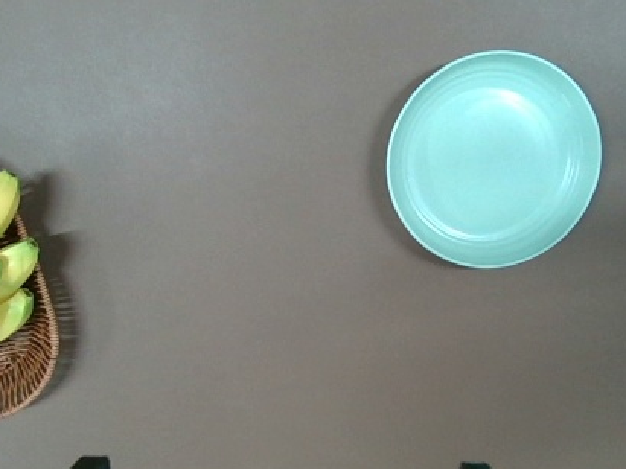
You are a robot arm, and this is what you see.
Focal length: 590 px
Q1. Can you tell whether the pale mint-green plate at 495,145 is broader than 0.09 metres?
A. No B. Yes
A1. B. Yes

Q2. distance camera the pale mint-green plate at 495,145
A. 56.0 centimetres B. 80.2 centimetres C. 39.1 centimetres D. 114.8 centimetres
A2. A. 56.0 centimetres

